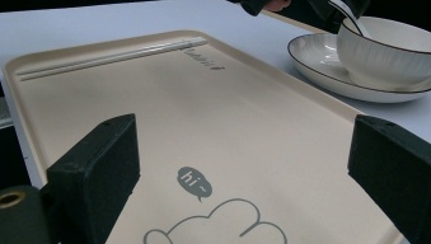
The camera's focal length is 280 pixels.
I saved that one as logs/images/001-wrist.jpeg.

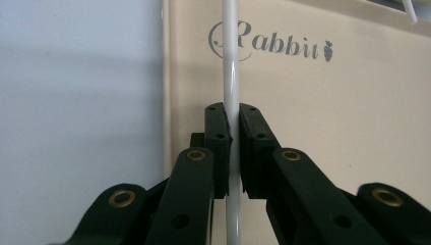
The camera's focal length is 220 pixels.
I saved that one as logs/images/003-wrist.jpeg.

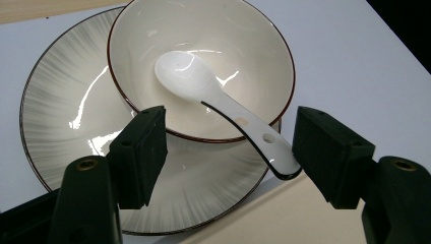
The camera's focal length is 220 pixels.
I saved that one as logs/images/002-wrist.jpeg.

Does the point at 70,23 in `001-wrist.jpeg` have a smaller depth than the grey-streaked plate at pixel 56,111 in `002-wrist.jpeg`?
No.

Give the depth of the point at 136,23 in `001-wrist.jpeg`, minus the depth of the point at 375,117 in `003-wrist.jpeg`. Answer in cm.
34.2 cm.

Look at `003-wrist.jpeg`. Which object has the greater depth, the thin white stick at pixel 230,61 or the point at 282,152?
The thin white stick at pixel 230,61.

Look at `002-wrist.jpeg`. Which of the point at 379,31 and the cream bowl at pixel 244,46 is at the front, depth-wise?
The cream bowl at pixel 244,46.

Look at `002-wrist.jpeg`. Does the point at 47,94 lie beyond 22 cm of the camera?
No.

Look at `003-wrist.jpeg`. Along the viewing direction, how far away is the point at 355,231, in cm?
4.6 cm.

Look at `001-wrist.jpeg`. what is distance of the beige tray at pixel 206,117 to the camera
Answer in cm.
27.0 cm.

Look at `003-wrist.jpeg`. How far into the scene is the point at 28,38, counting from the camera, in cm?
10.0 cm.

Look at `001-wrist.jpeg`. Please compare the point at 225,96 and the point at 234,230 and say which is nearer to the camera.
The point at 234,230.

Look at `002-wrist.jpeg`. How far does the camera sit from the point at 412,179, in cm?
6.0 cm.

